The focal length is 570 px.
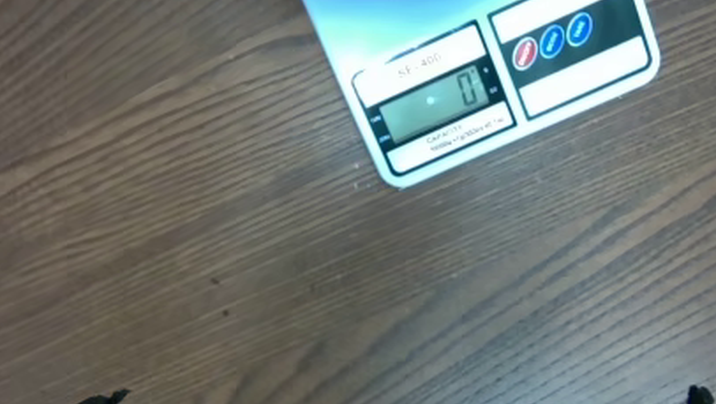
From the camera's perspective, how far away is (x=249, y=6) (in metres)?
0.312

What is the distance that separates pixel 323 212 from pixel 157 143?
0.320 feet

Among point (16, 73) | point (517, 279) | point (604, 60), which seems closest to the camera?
point (604, 60)

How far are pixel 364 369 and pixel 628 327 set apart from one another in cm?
14.9

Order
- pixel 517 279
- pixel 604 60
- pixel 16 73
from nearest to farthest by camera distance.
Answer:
pixel 604 60 → pixel 517 279 → pixel 16 73

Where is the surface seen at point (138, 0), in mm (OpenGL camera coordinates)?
(-115, 106, -318)

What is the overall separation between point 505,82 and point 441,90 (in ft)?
0.105

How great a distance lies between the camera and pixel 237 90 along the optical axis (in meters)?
0.316

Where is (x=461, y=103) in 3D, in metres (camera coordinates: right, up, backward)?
(0.052, 0.049, -0.286)

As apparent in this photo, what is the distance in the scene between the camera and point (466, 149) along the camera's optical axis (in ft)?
0.951

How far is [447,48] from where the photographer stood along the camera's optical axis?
0.282m

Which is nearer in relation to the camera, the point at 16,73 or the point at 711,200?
the point at 711,200

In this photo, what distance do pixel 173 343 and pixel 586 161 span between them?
0.822ft

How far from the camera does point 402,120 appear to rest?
0.290m

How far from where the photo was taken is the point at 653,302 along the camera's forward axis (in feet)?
0.981

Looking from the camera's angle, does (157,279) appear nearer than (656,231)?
No

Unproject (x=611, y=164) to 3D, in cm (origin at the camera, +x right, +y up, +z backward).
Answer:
(13.5, 2.0, -29.6)

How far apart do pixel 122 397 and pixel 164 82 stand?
0.182 meters

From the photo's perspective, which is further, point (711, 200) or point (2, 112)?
point (2, 112)

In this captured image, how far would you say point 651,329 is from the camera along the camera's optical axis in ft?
0.985

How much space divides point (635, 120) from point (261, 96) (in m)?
0.199

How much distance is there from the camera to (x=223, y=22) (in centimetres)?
31.4

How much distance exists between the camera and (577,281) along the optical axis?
303 millimetres
